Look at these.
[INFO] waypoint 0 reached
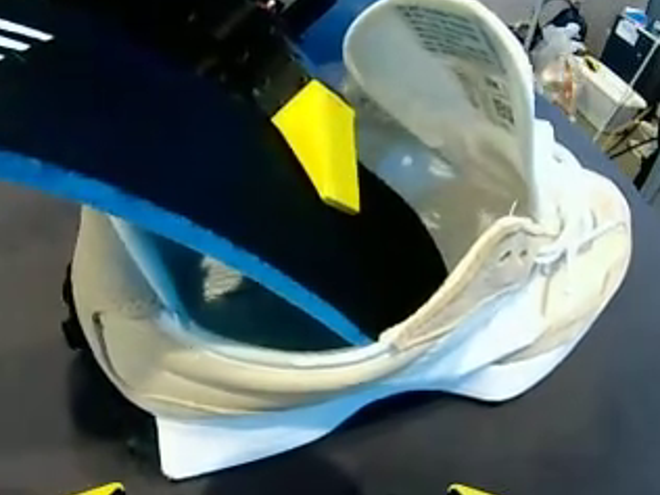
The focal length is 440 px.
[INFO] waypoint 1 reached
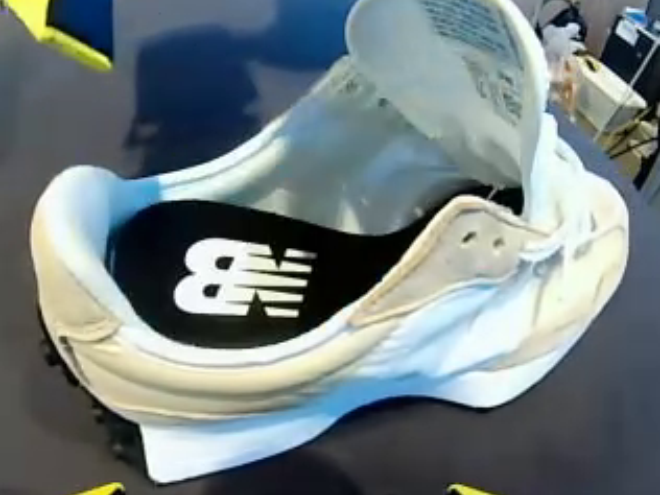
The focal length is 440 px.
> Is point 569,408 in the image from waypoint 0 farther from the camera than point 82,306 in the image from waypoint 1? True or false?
True.
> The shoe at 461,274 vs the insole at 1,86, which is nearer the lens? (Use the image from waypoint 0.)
insole
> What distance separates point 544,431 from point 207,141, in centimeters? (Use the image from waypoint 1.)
28.0
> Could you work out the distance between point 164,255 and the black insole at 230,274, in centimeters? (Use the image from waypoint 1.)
2.3
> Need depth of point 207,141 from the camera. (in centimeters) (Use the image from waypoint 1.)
30.4
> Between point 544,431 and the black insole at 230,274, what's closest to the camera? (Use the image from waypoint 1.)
black insole at 230,274
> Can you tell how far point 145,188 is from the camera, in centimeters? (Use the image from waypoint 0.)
7.2
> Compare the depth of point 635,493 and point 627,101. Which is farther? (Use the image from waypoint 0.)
point 627,101
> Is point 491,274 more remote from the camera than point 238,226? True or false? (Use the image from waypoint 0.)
True.
